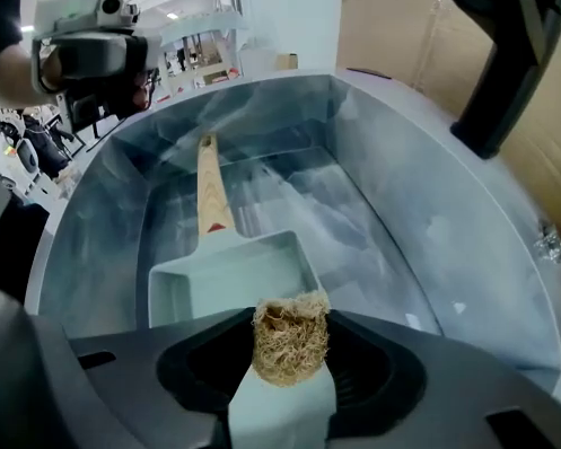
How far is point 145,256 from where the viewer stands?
196 millimetres

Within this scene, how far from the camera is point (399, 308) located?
14.8cm

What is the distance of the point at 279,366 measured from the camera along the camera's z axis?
7.6 cm

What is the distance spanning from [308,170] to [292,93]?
12.2cm

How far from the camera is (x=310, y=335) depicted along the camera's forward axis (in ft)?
0.247

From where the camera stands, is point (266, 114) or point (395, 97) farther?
point (266, 114)

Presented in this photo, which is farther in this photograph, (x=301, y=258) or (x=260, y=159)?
(x=260, y=159)

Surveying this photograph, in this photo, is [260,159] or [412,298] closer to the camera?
[412,298]

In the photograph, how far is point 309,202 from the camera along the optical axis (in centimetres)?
23.3

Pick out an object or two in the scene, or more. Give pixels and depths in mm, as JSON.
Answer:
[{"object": "scrubber", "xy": [290, 341], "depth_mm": 75}, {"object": "pan", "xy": [224, 280], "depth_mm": 175}, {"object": "sink", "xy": [410, 205], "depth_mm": 147}]

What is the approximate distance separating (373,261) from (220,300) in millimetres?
177

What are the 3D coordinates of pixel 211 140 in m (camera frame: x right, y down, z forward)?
(-0.098, -0.118, 0.219)

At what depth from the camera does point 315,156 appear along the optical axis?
0.290 m

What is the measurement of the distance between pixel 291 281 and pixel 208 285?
0.091 m

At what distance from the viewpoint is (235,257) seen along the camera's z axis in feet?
0.573

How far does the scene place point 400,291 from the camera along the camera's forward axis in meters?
0.157

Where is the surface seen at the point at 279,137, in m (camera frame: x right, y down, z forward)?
(-0.004, -0.149, 0.272)

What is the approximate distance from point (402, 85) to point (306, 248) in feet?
0.980
